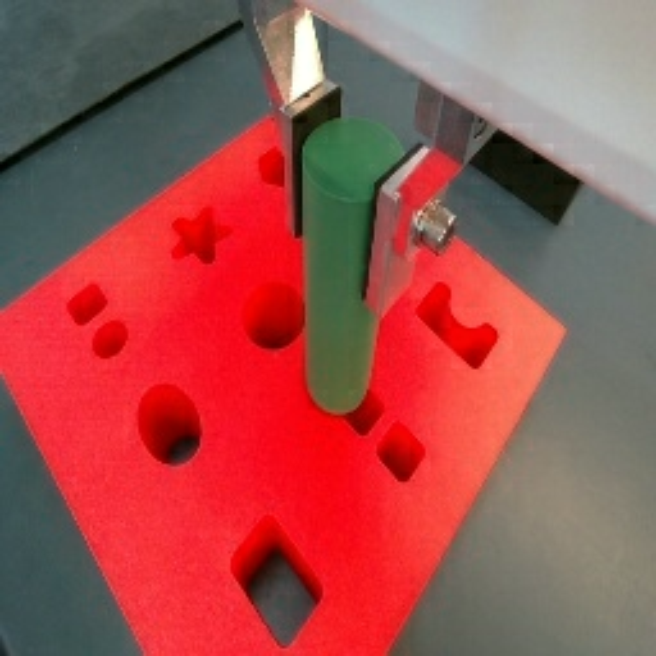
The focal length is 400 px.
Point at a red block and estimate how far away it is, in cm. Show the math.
Position in the image: (155, 375)
Opposite edges: (42, 284), (451, 538)
Size in pixels = √((451 − 42)² + (538 − 284)²) = 481 px
Actual size ≈ 23.6 cm
Distance = focal length × actual size ÷ size in pixels = 400 × 23.6 ÷ 481 = 19.6 cm
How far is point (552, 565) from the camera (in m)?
0.213
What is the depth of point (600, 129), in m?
0.061
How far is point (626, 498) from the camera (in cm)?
23.0
